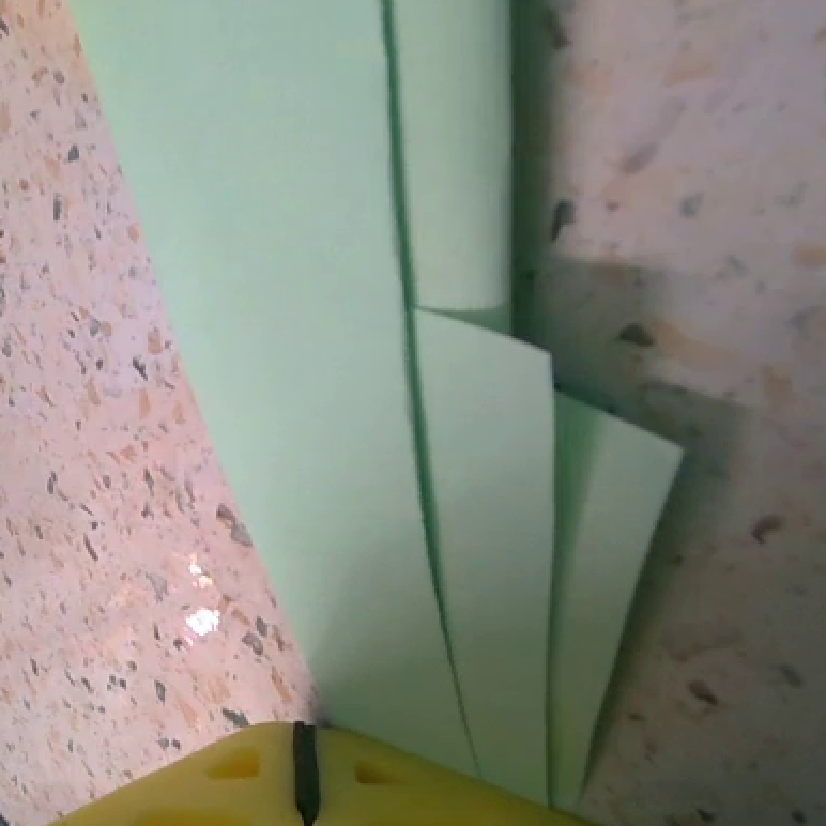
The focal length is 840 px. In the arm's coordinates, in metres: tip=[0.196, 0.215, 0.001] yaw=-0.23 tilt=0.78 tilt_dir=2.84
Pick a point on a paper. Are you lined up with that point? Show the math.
Paper: pixel (238, 56)
Where the gripper would land, going straight down: (325, 765)
Error right in the image ≈ -0.002 m
Error up in the image ≈ 0.071 m
Image right, in the arm's axes = (cos(yaw), sin(yaw)) = (cos(-0.23), sin(-0.23)) = (0.974, -0.228)
Image up, in the arm's axes = (-sin(yaw), cos(yaw)) = (0.228, 0.974)
Move = error right * image right + error up * image up = -0.002 * (0.974, -0.228) + 0.071 * (0.228, 0.974) = (0.014, 0.070) m
Goal = tip + move = (0.196, 0.215) + (0.014, 0.070) = (0.210, 0.285) m
Length of the move = sqrt(0.014^2 + 0.070^2) = 0.071 m
Lined up (within 0.02 m)? 0.071 >= 0.02, so no
